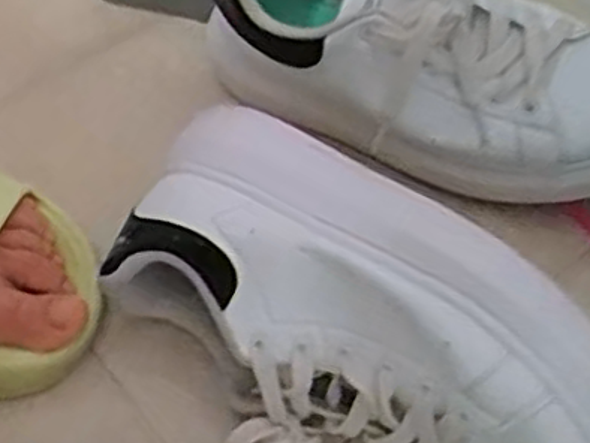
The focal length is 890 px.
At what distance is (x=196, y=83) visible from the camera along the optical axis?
0.541m

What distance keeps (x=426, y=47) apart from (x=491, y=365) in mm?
188

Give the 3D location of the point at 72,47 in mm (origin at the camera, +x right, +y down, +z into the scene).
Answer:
(-146, -115, 573)

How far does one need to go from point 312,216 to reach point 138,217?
0.088 m

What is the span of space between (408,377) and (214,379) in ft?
0.337

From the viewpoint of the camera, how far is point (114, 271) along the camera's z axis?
0.417m

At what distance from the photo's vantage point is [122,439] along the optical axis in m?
0.415

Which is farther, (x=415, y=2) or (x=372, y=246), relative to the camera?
(x=415, y=2)

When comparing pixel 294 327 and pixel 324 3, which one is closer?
pixel 294 327

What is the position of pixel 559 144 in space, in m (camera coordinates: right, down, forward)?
(0.137, -0.040, 0.481)

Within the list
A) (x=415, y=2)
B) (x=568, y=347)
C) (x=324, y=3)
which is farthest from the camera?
(x=324, y=3)

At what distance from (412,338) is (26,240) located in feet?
0.638

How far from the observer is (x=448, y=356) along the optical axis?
0.371 m

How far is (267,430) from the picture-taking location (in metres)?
0.400

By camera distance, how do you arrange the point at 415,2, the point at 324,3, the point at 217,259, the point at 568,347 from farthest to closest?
the point at 324,3, the point at 415,2, the point at 217,259, the point at 568,347

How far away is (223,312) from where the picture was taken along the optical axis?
39.4cm

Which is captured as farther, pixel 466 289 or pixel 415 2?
pixel 415 2

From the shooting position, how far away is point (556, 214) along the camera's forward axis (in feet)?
1.695

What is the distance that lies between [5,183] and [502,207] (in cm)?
27.6

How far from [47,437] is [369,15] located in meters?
0.270

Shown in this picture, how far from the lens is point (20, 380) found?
414 millimetres

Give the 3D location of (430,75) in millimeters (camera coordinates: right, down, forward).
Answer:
(71, -77, 481)

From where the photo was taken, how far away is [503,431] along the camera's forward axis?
0.366 m
